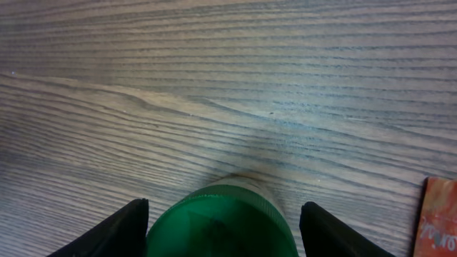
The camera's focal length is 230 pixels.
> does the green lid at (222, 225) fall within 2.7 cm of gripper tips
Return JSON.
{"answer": true}
